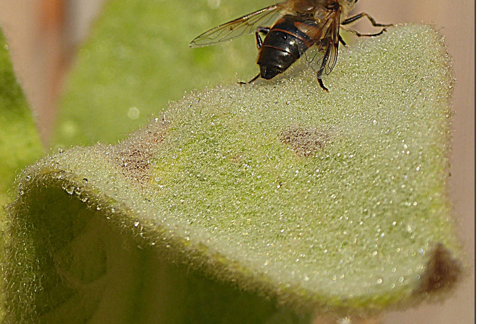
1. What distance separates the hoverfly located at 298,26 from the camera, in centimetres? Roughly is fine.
~9 centimetres
